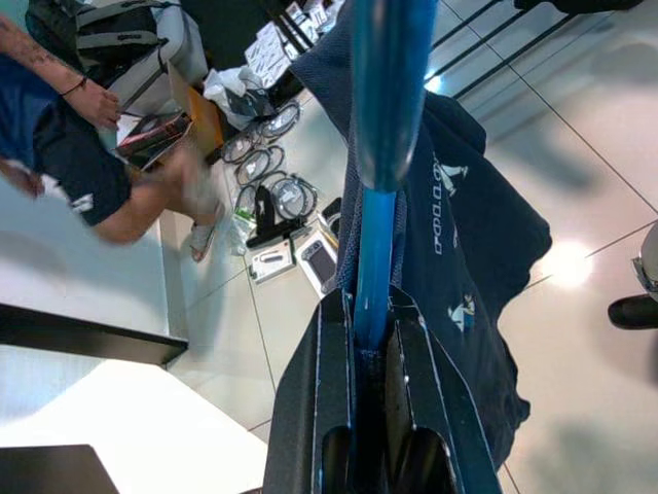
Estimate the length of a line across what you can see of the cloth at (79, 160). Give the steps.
Actual size ≈ 13.4 cm
Opposite edges: (58, 181), (100, 141)
Size in pixels = √((100 − 58)² + (181 − 141)²) = 58 px
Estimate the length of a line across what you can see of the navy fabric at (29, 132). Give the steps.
Actual size ≈ 21.0 cm
Opposite edges: (29, 71), (29, 167)
Size in pixels = 167 − 71 = 96 px
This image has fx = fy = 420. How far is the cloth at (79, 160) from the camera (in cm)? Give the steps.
Distance = focal length × actual size ÷ size in pixels = 420 × 13.4 ÷ 58 = 97.0 cm
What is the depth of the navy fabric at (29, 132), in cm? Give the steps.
Distance = focal length × actual size ÷ size in pixels = 420 × 21.0 ÷ 96 = 91.9 cm
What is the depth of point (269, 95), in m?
1.538
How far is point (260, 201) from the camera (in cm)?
132.0
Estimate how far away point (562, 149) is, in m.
0.989
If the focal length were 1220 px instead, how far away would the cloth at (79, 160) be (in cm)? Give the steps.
Distance = focal length × actual size ÷ size in pixels = 1220 × 13.4 ÷ 58 = 281.9 cm
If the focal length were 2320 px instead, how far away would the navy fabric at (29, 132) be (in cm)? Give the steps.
Distance = focal length × actual size ÷ size in pixels = 2320 × 21.0 ÷ 96 = 507.5 cm
